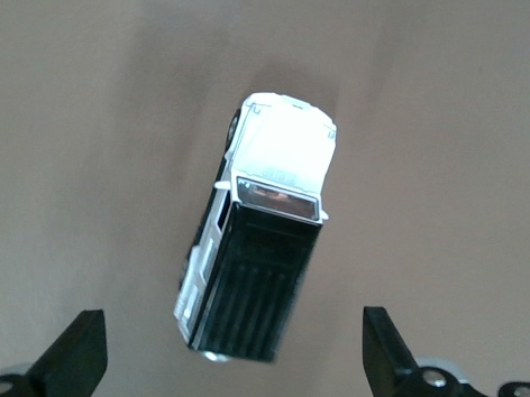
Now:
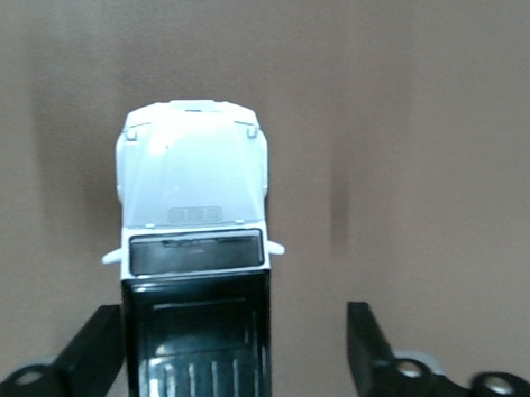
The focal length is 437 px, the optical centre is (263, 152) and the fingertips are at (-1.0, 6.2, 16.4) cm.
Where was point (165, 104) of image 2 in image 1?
[279, 96]
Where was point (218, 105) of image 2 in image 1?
[313, 109]
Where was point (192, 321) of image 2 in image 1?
[265, 240]
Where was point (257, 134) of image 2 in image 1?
[334, 137]
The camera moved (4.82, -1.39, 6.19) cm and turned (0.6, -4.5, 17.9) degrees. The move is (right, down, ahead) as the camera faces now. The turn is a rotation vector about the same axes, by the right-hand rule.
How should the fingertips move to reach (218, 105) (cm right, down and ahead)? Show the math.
In image 1: (313, 109)
Lens distortion: small
With the camera's turn undone = (313, 109) rotated by (-0.6, 4.5, -17.9) degrees = (332, 94)
Disparity in x = 332 - 218 = 114 px
Pixels from centre = 332 - 263 = 69 px
Depth = (focal length · move right - pixels from centre · move ahead) / disparity = (437 · 4.82 - 69 · 6.19) / 114 = (2106.34 - 427.11) / 114 = 1679.23 / 114 = 14.7 cm
Right of the camera = (x - centre x) · depth / focal length = (218 - 263) · 14.7 / 437 = -1.5 cm
Down from the camera = (y - centre y) · depth / focal length = (105 - 152) · 14.7 / 437 = -1.6 cm
From the fingertips = (right, down, depth) - fingertips = (-1.5, -1.6, 14.7) - (-1.0, 6.2, 16.4) = (-0.5, -7.8, -1.7) cm
Is that point where the fingertips would close? no
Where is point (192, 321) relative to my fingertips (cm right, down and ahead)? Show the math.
In image 1: (265, 240)
Lens distortion: small
With the camera's turn undone = (265, 240) rotated by (-0.6, 4.5, -17.9) degrees = (327, 235)
Disparity in x = 327 - 192 = 135 px
Pixels from centre = 327 - 263 = 64 px
Depth = (focal length · move right - pixels from centre · move ahead) / disparity = (437 · 4.82 - 64 · 6.19) / 135 = (2106.34 - 396.16) / 135 = 1710.18 / 135 = 12.7 cm
Right of the camera = (x - centre x) · depth / focal length = (192 - 263) · 12.7 / 437 = -2.1 cm
Down from the camera = (y - centre y) · depth / focal length = (321 - 152) · 12.7 / 437 = 4.9 cm
From the fingertips = (right, down, depth) - fingertips = (-2.1, 4.9, 12.7) - (-1.0, 6.2, 16.4) = (-1.1, -1.3, -3.7) cm
Is that point where the fingertips would close? maybe
